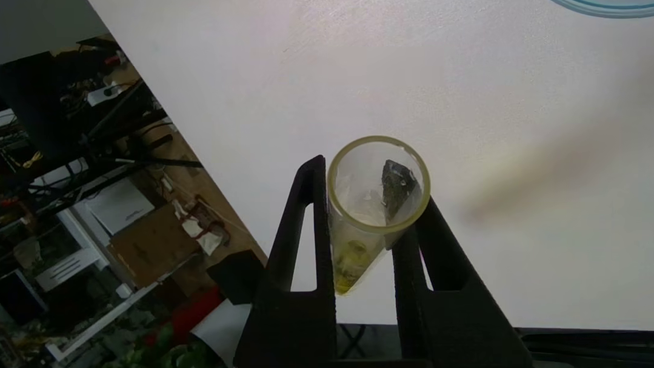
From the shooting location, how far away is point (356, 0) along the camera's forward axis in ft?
0.774

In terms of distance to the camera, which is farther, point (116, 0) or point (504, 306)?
point (116, 0)

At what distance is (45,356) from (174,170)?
1196 millimetres

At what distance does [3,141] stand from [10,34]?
1.883 m

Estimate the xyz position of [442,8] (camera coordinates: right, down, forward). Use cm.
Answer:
(6.2, -9.4, 20.9)

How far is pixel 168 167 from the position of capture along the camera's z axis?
2.481 meters

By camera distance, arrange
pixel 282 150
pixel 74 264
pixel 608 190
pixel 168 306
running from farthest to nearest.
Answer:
pixel 168 306
pixel 74 264
pixel 282 150
pixel 608 190

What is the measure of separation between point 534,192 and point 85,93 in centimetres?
245.3

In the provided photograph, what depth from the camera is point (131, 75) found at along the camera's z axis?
6.873ft

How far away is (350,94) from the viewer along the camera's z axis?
27.4 cm

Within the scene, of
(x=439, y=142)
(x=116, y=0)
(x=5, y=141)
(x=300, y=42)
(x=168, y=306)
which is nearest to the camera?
(x=439, y=142)

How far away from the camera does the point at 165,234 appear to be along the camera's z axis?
227.9 centimetres

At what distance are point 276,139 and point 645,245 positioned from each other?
0.874 ft

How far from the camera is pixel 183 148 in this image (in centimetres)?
219.9

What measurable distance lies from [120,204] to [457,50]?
2.624 meters

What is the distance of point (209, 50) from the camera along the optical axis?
0.343 m

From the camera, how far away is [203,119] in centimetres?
40.3

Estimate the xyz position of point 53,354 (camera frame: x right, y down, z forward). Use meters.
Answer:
(-1.417, 0.883, 1.997)

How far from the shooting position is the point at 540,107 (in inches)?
8.01

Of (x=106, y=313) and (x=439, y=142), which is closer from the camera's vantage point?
(x=439, y=142)

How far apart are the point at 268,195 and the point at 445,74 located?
0.757 ft

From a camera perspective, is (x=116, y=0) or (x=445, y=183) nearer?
(x=445, y=183)

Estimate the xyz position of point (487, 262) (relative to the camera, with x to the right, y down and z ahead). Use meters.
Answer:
(0.113, 0.055, 0.274)
